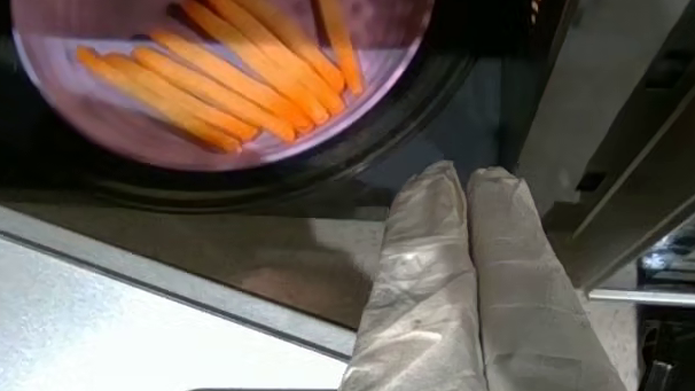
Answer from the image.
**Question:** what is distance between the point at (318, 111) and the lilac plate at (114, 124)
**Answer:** ~9.8 cm

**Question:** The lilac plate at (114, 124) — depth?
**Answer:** ~36.6 cm

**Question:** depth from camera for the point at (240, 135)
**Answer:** ~36.0 cm

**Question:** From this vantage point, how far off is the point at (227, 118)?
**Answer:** ~36.4 cm

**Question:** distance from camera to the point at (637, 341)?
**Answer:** ~38.2 cm

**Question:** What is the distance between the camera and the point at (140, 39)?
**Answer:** ~38.7 cm

